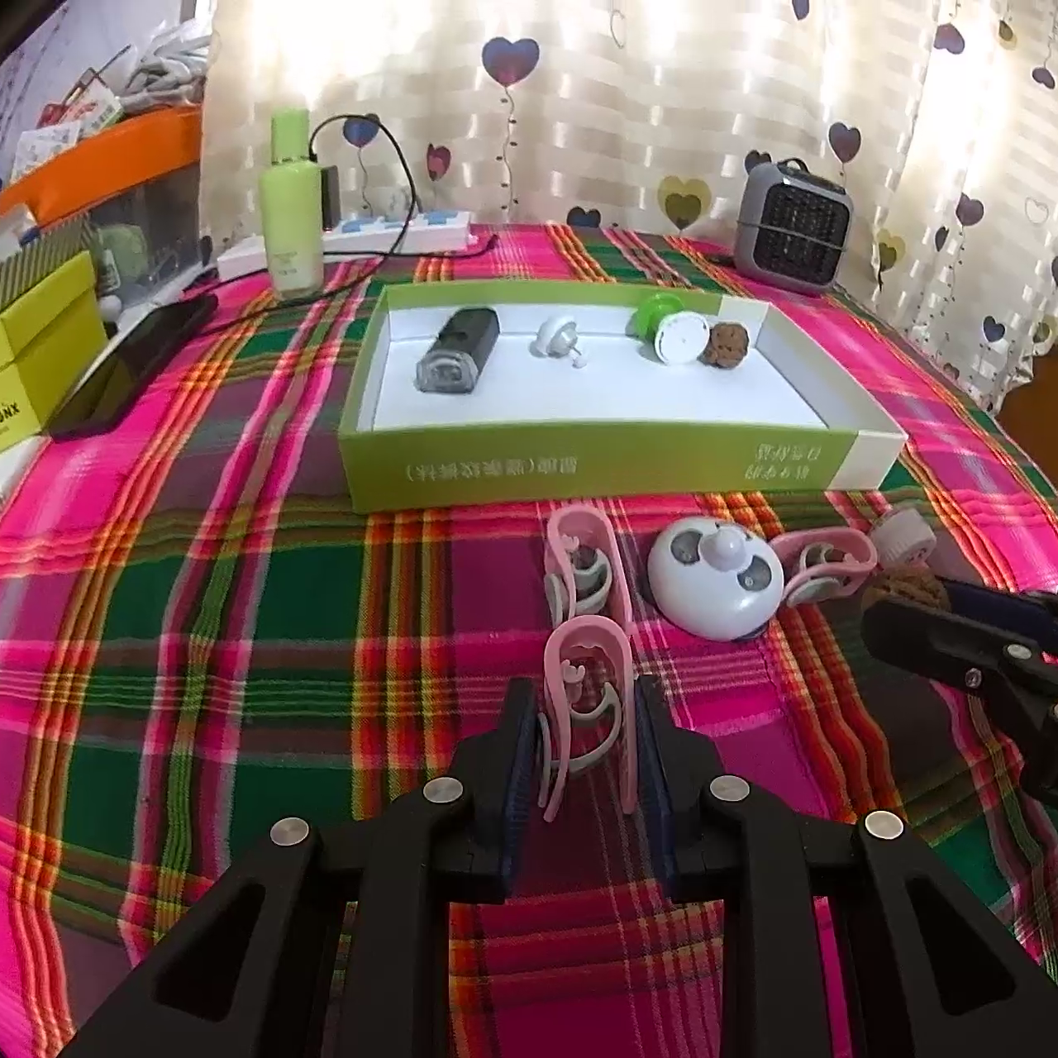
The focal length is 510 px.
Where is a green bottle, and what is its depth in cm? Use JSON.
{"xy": [291, 184], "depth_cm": 23.8}
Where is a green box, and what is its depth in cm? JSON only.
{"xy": [511, 441], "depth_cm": 16.2}
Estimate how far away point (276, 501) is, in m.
0.17
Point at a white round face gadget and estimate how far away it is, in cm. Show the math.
Location: (713, 576)
Edges: (651, 549), (776, 609)
Size in the image = √((776 − 651)² + (609 − 549)²) = 139 px
Physical size ≈ 4.5 cm
Distance from the camera = focal length × physical size ÷ size in the image = 510 × 4.5 ÷ 139 = 16.5 cm
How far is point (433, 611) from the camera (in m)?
0.15
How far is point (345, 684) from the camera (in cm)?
13.2
